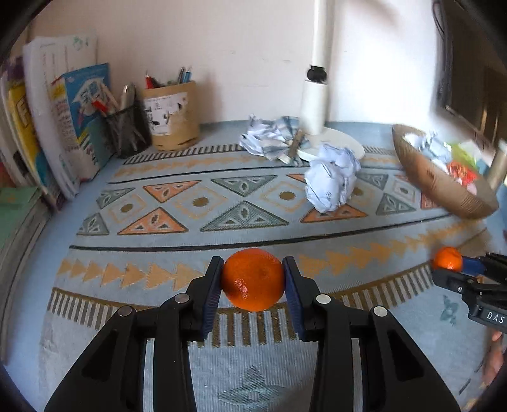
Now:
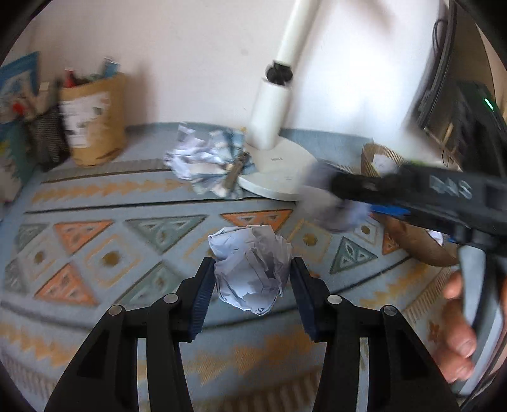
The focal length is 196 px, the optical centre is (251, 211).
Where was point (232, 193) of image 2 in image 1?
[294, 161]
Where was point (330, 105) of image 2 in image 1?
[364, 98]
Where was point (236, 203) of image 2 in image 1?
[298, 169]
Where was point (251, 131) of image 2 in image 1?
[302, 120]
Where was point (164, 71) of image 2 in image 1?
[225, 79]
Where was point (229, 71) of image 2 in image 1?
[278, 77]
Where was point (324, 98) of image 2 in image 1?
[357, 92]
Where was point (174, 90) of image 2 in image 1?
[234, 94]
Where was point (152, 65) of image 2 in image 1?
[214, 75]
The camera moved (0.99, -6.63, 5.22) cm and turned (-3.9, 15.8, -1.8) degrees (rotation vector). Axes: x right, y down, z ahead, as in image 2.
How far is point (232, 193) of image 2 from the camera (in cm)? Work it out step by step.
Match in image 1: (294, 161)
Lens distortion: small
With the camera's turn undone = (294, 161) rotated by (3.9, -15.8, 1.8) degrees = (241, 148)
Parallax in y = 148 - 193 = -45 px
Pixels from centre = 148 - 211 = -63 px
Depth = (focal length * move down - pixels from centre * move ahead) / parallax = (196 * (-6.63) - (-63) * 5.22) / (-45) = (-1299.48 - (-328.86)) / (-45) = -970.62 / (-45) = 21.6 cm
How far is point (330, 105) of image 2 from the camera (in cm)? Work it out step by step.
Match in image 1: (364, 98)
Lens distortion: too large to triangulate
Depth by eye ≈ 34.6 cm
